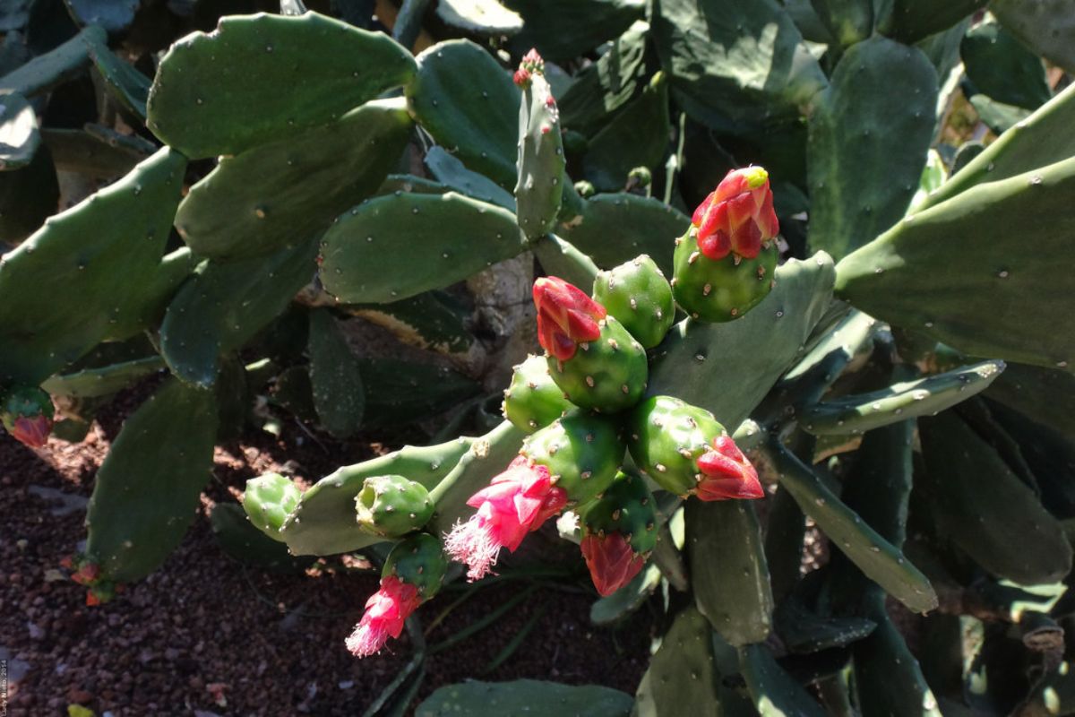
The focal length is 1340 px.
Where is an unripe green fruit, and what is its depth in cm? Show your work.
Location: (579, 453)
Endpoints: (523, 441), (622, 463)
Size in the image = √((622 − 523)² + (463 − 441)²) = 101 px
Real size ≈ 4.2 cm
Depth = focal length × real size ÷ size in the image = 1340 × 4.2 ÷ 101 = 55.7 cm
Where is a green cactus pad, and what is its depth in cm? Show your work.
Location: (254, 72)
Endpoints: (150, 107), (405, 50)
Size in the image = √((405 − 150)² + (107 − 50)²) = 261 px
Real size ≈ 15.9 cm
Depth = focal length × real size ÷ size in the image = 1340 × 15.9 ÷ 261 = 81.6 cm
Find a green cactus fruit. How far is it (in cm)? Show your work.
Location: (619, 532)
Endpoints: (604, 596), (633, 472)
Size in the image = √((633 − 604)² + (596 − 472)²) = 127 px
Real size ≈ 5.5 cm
Depth = focal length × real size ÷ size in the image = 1340 × 5.5 ÷ 127 = 58.0 cm
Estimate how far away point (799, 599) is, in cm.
94.2
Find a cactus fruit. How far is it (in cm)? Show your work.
Location: (727, 249)
Endpoints: (704, 321), (756, 167)
Size in the image = √((756 − 704)² + (321 − 167)²) = 163 px
Real size ≈ 7.4 cm
Depth = focal length × real size ÷ size in the image = 1340 × 7.4 ÷ 163 = 60.8 cm
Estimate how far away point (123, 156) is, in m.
1.025
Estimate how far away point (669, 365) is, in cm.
62.9
